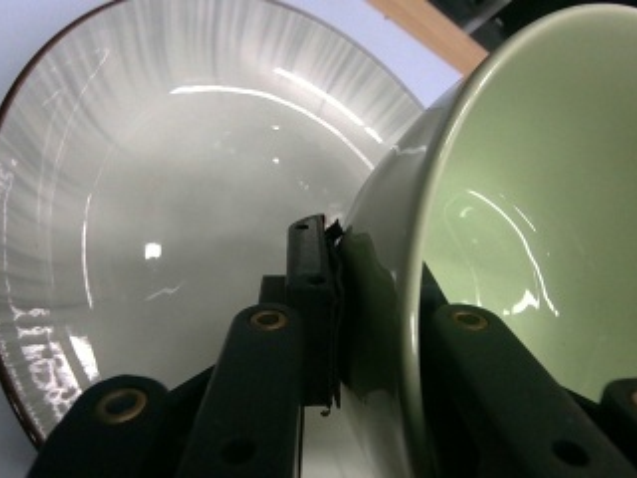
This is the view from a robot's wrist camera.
(1) What's the camera depth reading for the grey plate at (128, 228)?
Solution: It's about 12.2 cm away.
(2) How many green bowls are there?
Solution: There is one green bowl.
(3) Say which is nearer to the lens: the spot at pixel (440, 441) or the spot at pixel (476, 226).
Solution: The spot at pixel (440, 441) is closest.
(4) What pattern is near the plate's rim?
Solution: Fine radiating streaks
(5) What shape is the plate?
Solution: Round
(6) For this image, determine the depth of the spot at pixel (361, 156).
Solution: Around 18.8 cm.
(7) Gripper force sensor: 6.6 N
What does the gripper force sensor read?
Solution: The gripper force sensor reads 6.6 N.
